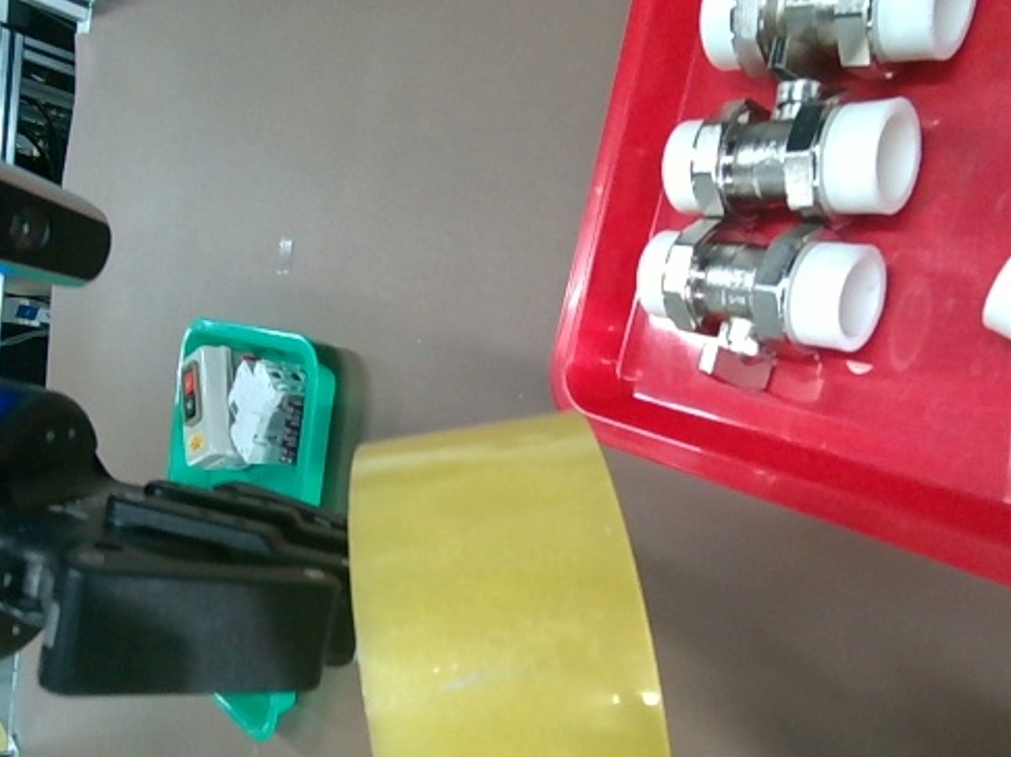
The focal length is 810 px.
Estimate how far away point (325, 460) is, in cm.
62.9
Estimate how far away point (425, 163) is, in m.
0.558
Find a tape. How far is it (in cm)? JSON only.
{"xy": [510, 701], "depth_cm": 14.9}
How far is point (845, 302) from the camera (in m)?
0.310
